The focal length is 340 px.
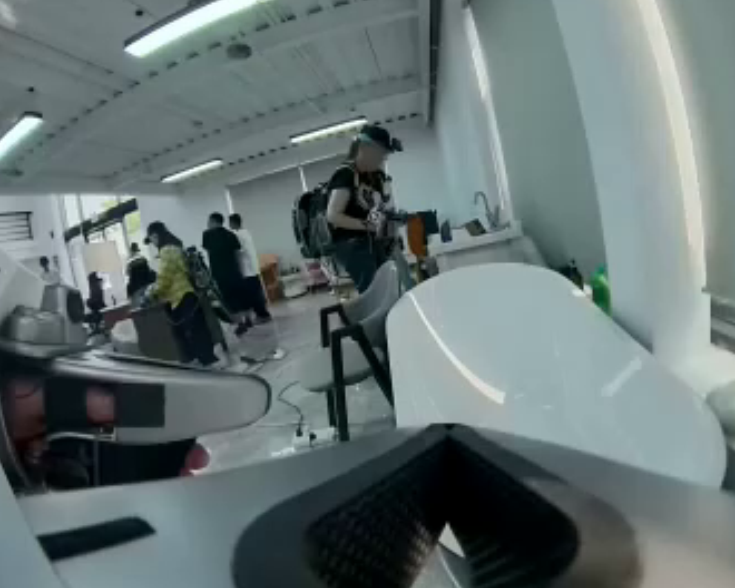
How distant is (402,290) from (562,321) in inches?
24.99

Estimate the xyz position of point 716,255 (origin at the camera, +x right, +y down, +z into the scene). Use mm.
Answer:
(763, -75, 496)

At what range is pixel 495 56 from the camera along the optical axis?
5.481ft

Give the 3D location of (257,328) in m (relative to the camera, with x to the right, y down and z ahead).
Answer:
(-1.374, 0.431, 4.261)

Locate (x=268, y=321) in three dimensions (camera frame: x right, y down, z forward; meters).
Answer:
(-1.282, 0.362, 4.434)

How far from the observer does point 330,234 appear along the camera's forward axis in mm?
1796

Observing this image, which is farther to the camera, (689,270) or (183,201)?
(183,201)

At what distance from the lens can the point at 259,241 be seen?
4.723m

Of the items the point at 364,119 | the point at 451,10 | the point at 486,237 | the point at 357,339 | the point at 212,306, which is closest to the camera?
the point at 357,339

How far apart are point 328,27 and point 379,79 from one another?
5.034ft

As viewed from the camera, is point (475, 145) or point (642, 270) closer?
point (642, 270)

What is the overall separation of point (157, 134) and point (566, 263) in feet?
15.402

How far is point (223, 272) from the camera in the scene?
390.4cm

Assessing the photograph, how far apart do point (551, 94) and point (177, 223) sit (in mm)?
5175

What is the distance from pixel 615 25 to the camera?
1.605ft

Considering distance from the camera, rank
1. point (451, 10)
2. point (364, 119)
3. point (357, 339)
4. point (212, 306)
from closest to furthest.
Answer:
point (357, 339) → point (451, 10) → point (212, 306) → point (364, 119)

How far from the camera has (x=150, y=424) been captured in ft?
0.443

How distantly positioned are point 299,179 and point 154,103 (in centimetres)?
197.1

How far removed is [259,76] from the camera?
3082mm

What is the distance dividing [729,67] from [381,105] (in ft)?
13.702

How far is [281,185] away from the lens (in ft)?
14.766

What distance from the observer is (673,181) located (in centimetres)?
54.0

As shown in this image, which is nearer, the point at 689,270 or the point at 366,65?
the point at 689,270
